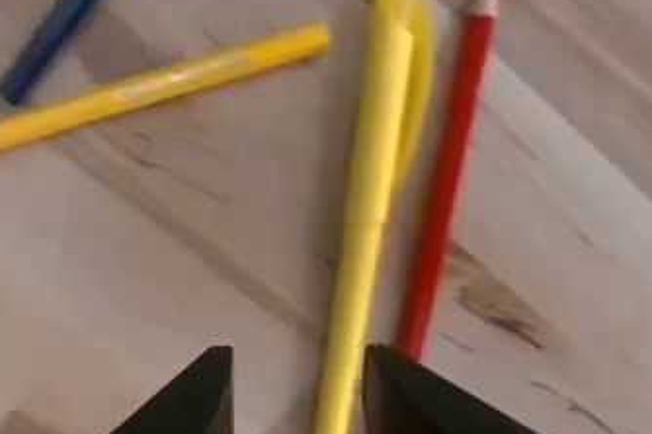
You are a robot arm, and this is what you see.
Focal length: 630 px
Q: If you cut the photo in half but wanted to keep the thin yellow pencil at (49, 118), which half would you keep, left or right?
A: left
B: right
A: A: left
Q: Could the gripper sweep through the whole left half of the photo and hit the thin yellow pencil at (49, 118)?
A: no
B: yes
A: B: yes
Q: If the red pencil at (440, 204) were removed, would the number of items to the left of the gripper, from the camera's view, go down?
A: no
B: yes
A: A: no
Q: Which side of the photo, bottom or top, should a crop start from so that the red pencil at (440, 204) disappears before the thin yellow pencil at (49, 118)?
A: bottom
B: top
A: A: bottom
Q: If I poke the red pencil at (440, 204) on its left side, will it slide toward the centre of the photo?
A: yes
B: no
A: B: no
